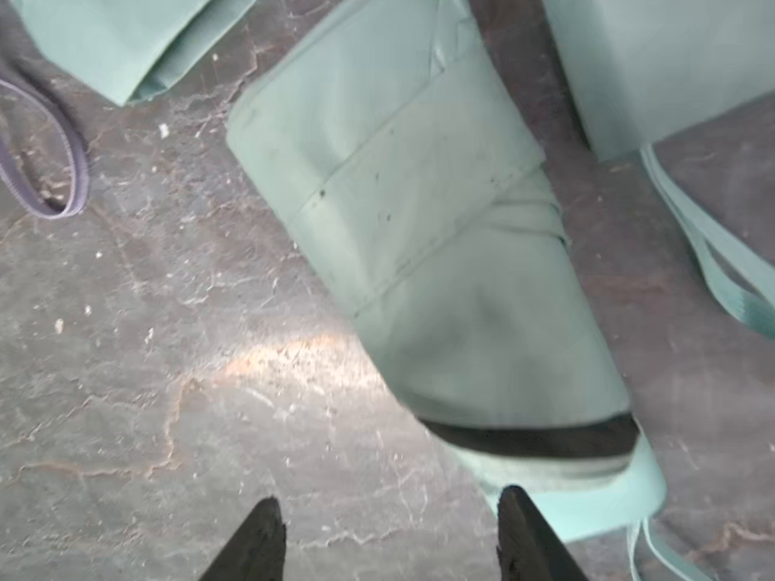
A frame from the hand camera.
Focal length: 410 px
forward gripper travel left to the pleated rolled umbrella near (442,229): 3.8 centimeters
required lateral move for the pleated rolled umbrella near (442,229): right
